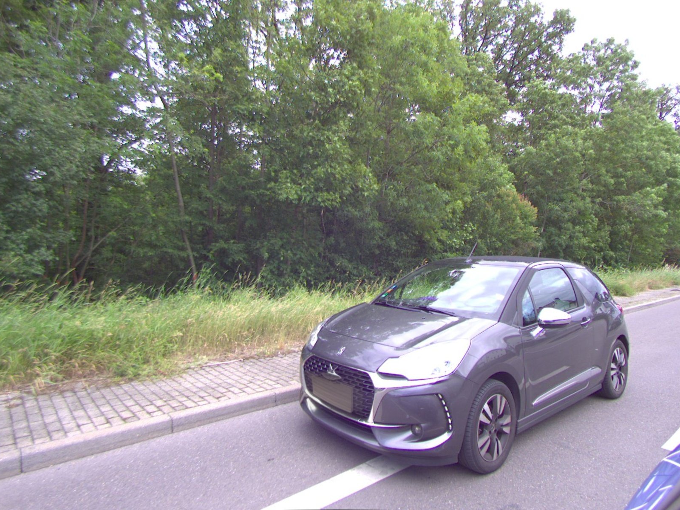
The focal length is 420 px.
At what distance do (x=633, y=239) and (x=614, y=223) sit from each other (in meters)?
5.38

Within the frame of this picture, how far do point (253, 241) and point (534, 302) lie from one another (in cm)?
1083

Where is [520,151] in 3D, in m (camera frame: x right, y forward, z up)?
(10.88, 25.43, 5.99)

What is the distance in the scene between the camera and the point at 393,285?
4346mm

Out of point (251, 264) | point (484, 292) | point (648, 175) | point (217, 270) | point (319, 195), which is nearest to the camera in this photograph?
point (484, 292)

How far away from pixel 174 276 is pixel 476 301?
47.4ft

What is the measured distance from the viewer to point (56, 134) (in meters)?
8.44

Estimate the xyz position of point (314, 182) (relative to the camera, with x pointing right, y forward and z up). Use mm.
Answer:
(-738, 12058, 1994)

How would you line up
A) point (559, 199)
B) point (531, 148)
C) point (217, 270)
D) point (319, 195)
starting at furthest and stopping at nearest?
point (559, 199) > point (531, 148) > point (217, 270) > point (319, 195)

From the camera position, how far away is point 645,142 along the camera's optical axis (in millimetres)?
24298

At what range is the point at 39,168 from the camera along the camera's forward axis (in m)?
8.42

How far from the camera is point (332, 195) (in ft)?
38.5

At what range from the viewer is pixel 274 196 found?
12615 millimetres

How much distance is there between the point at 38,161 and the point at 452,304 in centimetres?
809

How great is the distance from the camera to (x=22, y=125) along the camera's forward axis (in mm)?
7911

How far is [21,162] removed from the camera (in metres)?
7.97

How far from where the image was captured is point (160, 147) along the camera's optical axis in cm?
1019

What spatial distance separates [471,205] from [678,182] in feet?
61.3

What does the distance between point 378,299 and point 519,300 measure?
4.41 feet

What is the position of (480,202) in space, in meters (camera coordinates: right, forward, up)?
(6.05, 18.26, 2.16)

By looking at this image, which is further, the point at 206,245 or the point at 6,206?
the point at 206,245

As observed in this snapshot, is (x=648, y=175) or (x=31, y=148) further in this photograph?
(x=648, y=175)

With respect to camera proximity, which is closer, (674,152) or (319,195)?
(319,195)
